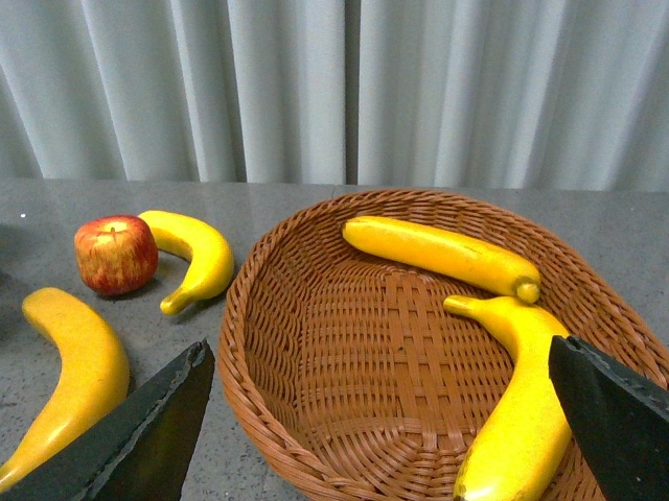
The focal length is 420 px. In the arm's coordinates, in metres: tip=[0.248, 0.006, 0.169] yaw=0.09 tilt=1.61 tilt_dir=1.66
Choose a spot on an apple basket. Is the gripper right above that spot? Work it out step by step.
Apple basket: at (363, 390)
Where the gripper would land: below the picture
Gap right in the picture ≈ 0.007 m
Gap up in the picture ≈ 0.122 m
Picture right, in the arm's axes = (cos(yaw), sin(yaw)) = (cos(0.09), sin(0.09)) = (0.996, 0.090)
Picture up, in the arm's axes = (-sin(yaw), cos(yaw)) = (-0.090, 0.996)
Move = gap right × picture right + gap up × picture up = 0.007 × (0.996, 0.090) + 0.122 × (-0.090, 0.996) = (-0.004, 0.122) m
Goal = tip + move = (0.248, 0.006) + (-0.004, 0.122) = (0.244, 0.128) m
Distance to move = √((-0.004)² + 0.122²) = 0.122 m
Lined up (within 0.02 m)? 0.122 ≥ 0.02, so no
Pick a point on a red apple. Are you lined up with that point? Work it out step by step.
Red apple: at (115, 245)
Where the gripper would land: below the picture
Gap right in the picture ≈ -0.200 m
Gap up in the picture ≈ 0.240 m
Picture right, in the arm's axes = (cos(yaw), sin(yaw)) = (cos(0.09), sin(0.09)) = (0.996, 0.090)
Picture up, in the arm's axes = (-sin(yaw), cos(yaw)) = (-0.090, 0.996)
Move = gap right × picture right + gap up × picture up = -0.200 × (0.996, 0.090) + 0.240 × (-0.090, 0.996) = (-0.221, 0.221) m
Goal = tip + move = (0.248, 0.006) + (-0.221, 0.221) = (0.027, 0.227) m
Distance to move = √((-0.221)² + 0.221²) = 0.313 m
Lined up (within 0.02 m)? 0.313 ≥ 0.02, so no
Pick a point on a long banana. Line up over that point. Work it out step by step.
Long banana: at (516, 451)
Where the gripper would land: below the picture
Gap right in the picture ≈ 0.073 m
Gap up in the picture ≈ 0.048 m
Picture right, in the arm's axes = (cos(yaw), sin(yaw)) = (cos(0.09), sin(0.09)) = (0.996, 0.090)
Picture up, in the arm's axes = (-sin(yaw), cos(yaw)) = (-0.090, 0.996)
Move = gap right × picture right + gap up × picture up = 0.073 × (0.996, 0.090) + 0.048 × (-0.090, 0.996) = (0.068, 0.054) m
Goal = tip + move = (0.248, 0.006) + (0.068, 0.054) = (0.316, 0.060) m
Distance to move = √(0.068² + 0.054²) = 0.087 m
Already lined up (within 0.02 m)? 0.087 ≥ 0.02, so no
